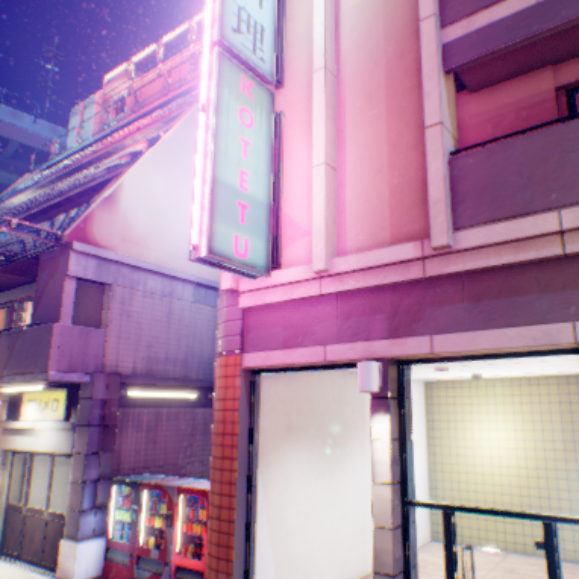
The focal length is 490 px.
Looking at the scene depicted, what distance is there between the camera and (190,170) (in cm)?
1465

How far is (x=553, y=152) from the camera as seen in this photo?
5631 mm

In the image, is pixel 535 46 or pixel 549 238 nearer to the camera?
pixel 549 238

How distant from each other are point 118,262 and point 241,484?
6675 mm

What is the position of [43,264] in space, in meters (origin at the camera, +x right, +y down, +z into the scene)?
(-5.80, -0.57, 12.26)

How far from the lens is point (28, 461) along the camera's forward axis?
1382 cm

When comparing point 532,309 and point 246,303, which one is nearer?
point 532,309

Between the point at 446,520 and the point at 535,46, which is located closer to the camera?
the point at 446,520

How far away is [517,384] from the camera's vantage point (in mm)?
12322

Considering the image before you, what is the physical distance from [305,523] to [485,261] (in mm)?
6200

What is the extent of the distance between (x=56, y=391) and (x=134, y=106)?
15823 mm

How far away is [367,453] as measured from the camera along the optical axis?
11.2 m

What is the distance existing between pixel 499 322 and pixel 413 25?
4935 mm

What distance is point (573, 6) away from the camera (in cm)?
584

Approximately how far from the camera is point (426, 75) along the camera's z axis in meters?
6.86

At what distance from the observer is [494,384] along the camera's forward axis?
1270 centimetres

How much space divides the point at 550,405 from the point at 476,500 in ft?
10.7

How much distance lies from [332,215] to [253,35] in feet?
11.7

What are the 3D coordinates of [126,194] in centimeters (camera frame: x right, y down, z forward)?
(-406, -238, 1286)

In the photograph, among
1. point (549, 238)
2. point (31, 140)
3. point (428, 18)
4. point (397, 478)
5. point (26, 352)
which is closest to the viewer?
point (549, 238)

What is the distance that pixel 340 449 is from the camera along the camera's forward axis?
34.1ft

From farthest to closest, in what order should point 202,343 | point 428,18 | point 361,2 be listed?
point 202,343 > point 361,2 > point 428,18

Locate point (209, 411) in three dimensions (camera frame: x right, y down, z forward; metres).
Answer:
(-2.18, 3.46, 13.86)
